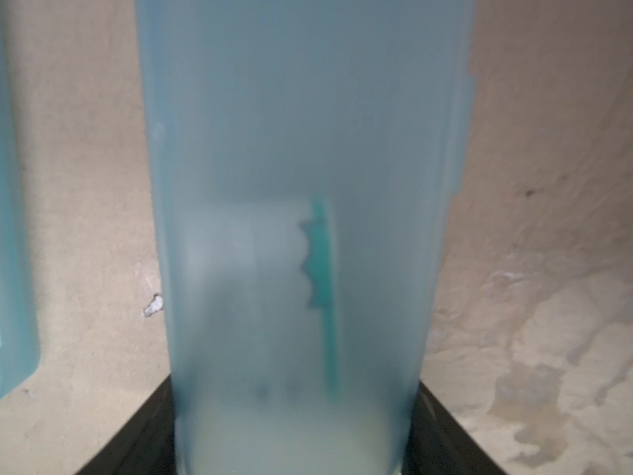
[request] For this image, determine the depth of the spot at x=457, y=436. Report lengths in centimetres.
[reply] 6.9 centimeters.
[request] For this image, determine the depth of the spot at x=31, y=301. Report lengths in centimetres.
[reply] 9.6 centimeters.
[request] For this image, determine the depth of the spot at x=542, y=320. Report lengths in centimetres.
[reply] 10.7 centimeters.
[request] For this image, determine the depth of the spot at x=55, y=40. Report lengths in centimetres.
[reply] 7.8 centimeters.
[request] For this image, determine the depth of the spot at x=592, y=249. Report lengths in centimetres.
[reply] 10.1 centimeters.
